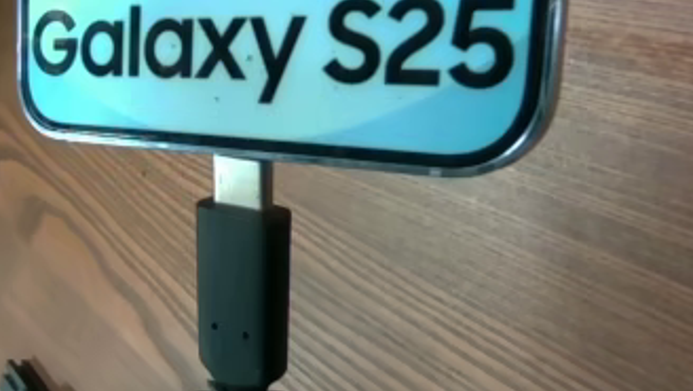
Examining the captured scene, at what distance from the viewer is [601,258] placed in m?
0.30

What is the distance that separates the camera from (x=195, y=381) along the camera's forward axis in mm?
440

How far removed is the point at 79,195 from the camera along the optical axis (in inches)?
22.43

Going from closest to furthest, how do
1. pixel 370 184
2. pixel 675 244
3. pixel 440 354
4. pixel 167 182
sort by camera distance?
pixel 675 244, pixel 440 354, pixel 370 184, pixel 167 182

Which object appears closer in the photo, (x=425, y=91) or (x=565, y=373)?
(x=425, y=91)

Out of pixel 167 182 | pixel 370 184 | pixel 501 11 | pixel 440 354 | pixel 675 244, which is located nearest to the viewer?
pixel 501 11

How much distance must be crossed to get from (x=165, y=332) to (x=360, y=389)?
6.58 inches

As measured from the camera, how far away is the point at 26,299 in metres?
0.59

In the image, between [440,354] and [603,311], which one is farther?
[440,354]

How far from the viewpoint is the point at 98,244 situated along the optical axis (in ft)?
1.76

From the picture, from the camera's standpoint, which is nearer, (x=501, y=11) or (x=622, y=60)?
(x=501, y=11)

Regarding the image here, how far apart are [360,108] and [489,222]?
0.897 feet

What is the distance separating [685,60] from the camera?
299 mm

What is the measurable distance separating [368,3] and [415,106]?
12 millimetres

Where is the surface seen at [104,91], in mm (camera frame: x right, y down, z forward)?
(-31, -13, 85)

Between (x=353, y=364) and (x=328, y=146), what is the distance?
309 millimetres

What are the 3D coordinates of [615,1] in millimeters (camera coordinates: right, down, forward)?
(118, -87, 321)

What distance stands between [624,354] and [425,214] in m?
0.11

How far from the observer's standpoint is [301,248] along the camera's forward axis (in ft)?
1.33

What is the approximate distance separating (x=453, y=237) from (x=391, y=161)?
0.28m

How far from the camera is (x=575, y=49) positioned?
0.33 meters

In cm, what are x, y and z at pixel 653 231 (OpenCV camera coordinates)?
(12.1, 1.4, 29.5)

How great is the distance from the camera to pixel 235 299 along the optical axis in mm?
88
